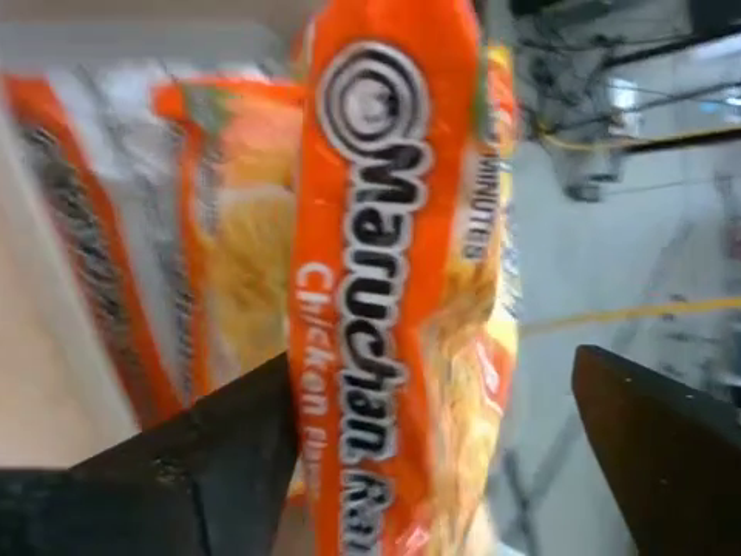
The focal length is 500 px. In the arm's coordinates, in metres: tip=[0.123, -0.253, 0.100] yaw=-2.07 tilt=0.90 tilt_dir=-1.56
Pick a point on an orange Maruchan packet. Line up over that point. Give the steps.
Orange Maruchan packet: pixel (397, 294)
Where the gripper would land: (200, 335)
Offset right in the image ≈ -0.027 m (measured in the arm's xy plane; from this camera angle, the point appears right of the landing spot)
Offset up in the image ≈ 0.015 m
Image right, in the arm's axes = (cos(yaw), sin(yaw)) = (cos(-2.07), sin(-2.07)) = (-0.479, -0.878)
Image up, in the arm's axes = (-sin(yaw), cos(yaw)) = (0.878, -0.479)
Move = offset right * image right + offset up * image up = -0.027 * (-0.479, -0.878) + 0.015 * (0.878, -0.479) = (0.026, 0.017) m
New position = tip + move = (0.123, -0.253) + (0.026, 0.017) = (0.149, -0.236) m
Length of the move = sqrt(0.026^2 + 0.017^2) = 0.031 m
Lined up already (within 0.02 m)? 0.031 >= 0.02, so no
